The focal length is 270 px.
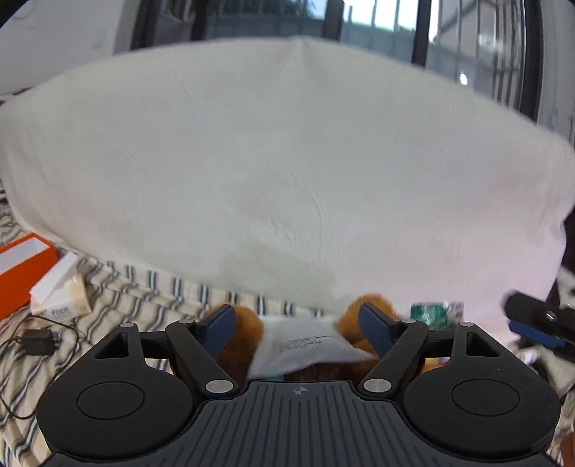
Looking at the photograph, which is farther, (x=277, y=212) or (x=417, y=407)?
(x=277, y=212)

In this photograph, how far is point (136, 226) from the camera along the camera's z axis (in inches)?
18.99

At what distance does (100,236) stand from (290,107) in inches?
19.49

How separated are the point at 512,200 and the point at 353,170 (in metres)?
0.350

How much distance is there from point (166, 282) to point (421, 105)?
24.01 inches

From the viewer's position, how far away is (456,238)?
1.409 feet

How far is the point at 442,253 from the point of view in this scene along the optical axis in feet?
1.439

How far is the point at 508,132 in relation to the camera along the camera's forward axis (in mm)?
373

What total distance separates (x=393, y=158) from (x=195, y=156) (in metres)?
0.337

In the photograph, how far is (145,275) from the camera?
52.5 cm

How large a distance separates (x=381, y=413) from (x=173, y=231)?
19.58 inches

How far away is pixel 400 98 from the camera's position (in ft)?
1.261

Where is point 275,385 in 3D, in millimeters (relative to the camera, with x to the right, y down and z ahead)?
(-5, 37, 63)

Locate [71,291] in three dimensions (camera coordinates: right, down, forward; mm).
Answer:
(-453, 101, 401)

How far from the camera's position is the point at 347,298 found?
0.478m

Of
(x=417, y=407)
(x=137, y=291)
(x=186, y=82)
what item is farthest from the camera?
(x=137, y=291)

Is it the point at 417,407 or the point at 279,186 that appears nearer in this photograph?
the point at 417,407

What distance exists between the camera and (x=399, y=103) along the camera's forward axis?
38.6 centimetres

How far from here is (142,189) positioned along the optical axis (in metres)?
0.454

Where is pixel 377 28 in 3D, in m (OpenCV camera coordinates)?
(0.323, -0.818, 0.736)

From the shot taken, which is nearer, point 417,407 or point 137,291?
point 417,407

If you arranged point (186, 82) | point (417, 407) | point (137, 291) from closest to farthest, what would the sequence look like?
point (417, 407) < point (186, 82) < point (137, 291)

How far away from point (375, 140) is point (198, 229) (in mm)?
346
